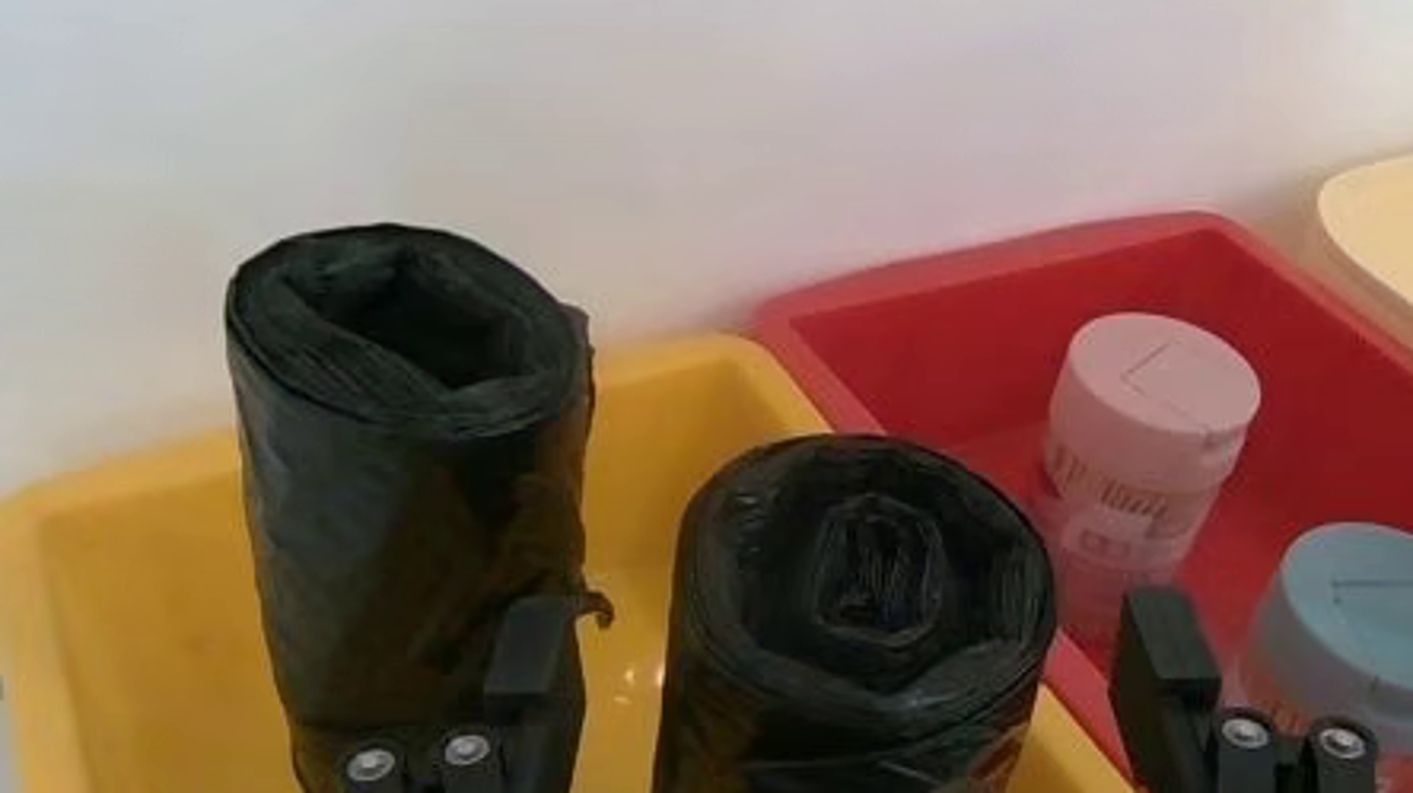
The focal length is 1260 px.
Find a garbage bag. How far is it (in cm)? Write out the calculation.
Location: (860, 625)
Endpoints: (667, 669), (1028, 704)
Span in the image = sqrt((1028 - 667)**2 + (704 - 669)**2) = 363 px
Real span ~ 4.0 cm
Depth = focal length * real span / span in the image = 1260 * 4.0 / 363 = 13.9 cm
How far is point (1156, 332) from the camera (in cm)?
34.9
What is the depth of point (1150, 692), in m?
0.154
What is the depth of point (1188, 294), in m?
0.441
